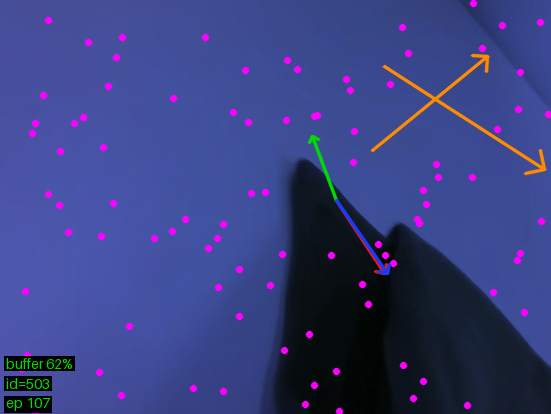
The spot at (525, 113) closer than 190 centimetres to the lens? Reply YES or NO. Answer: YES.
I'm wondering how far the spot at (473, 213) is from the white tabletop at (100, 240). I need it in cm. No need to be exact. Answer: roughly 36 centimetres
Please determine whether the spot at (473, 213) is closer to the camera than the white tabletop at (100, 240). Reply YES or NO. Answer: NO.
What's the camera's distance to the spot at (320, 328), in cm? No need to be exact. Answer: Close to 28 centimetres.
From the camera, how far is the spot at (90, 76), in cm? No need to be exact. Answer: 26 centimetres, roughly.
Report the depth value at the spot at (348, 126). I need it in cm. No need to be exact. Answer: Maybe 42 centimetres.
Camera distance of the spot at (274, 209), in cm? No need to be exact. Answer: Its depth is about 31 centimetres.
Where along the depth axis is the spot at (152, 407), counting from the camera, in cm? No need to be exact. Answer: Roughly 20 centimetres from the viewpoint.
